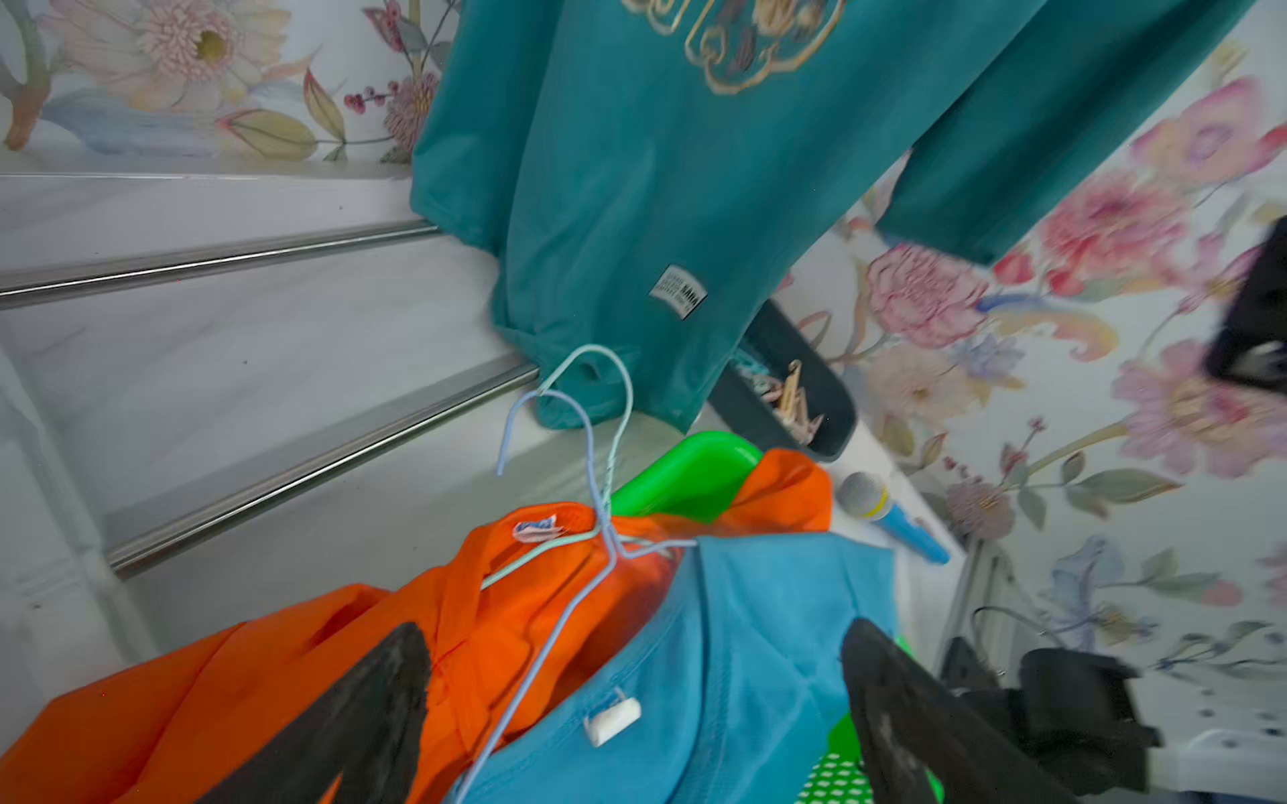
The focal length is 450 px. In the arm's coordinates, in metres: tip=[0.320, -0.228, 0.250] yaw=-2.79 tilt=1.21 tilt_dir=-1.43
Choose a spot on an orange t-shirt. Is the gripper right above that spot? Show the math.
Orange t-shirt: pixel (167, 732)
Where the gripper would land: (482, 712)
Offset right in the image ≈ -0.099 m
Offset up in the image ≈ -0.009 m
Image right, in the arm's axes = (cos(yaw), sin(yaw)) = (cos(-2.79), sin(-2.79)) = (-0.939, -0.344)
Image up, in the arm's axes = (-sin(yaw), cos(yaw)) = (0.344, -0.939)
Move = offset right · image right + offset up · image up = -0.099 · (-0.939, -0.344) + (-0.009) · (0.344, -0.939) = (0.090, 0.043) m
Target = tip + move = (0.320, -0.228) + (0.090, 0.043) = (0.410, -0.185) m
Distance to move = √(0.090² + 0.043²) = 0.100 m
Lined up (within 0.02 m)? 0.100 ≥ 0.02, so no
